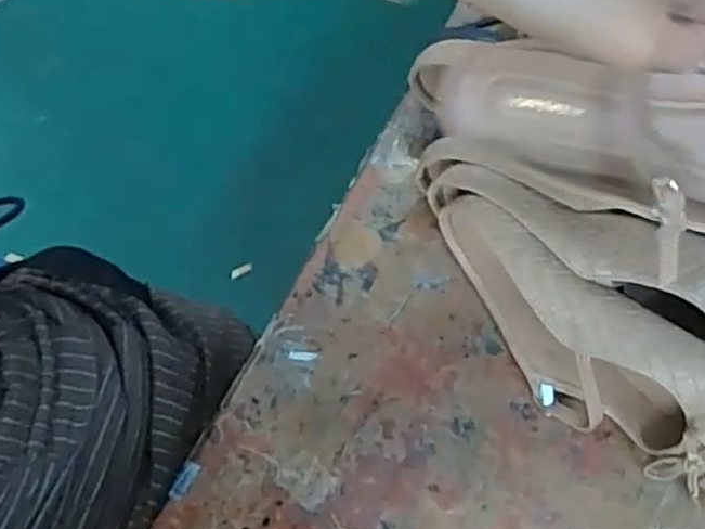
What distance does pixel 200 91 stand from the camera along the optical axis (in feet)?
4.308

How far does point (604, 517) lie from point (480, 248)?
6.45 inches

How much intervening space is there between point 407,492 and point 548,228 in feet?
0.538

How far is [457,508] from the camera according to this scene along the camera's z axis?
1.314 feet

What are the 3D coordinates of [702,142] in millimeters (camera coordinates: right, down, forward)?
(156, -54, 305)

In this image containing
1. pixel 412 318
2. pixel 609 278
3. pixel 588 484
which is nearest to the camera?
pixel 609 278

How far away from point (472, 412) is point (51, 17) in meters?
1.157

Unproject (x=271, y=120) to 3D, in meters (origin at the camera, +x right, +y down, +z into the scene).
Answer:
(-0.132, -0.251, 1.309)

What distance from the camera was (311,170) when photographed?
1.300 metres

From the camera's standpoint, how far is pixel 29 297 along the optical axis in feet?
1.582

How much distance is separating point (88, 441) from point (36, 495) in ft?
0.171

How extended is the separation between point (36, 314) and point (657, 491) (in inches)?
14.70

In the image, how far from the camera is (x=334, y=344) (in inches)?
17.46

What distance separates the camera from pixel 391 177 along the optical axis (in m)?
0.478

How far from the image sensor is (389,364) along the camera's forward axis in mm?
436

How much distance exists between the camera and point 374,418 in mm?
427

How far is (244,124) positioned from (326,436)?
0.966m

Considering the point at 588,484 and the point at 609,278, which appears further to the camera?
the point at 588,484

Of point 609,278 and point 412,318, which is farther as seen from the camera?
point 412,318

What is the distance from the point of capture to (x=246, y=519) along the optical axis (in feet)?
1.347

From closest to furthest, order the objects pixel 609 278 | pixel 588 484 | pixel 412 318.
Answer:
pixel 609 278
pixel 588 484
pixel 412 318

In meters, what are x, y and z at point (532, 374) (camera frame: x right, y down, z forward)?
(0.104, 0.063, 0.412)

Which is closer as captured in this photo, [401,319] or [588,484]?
[588,484]
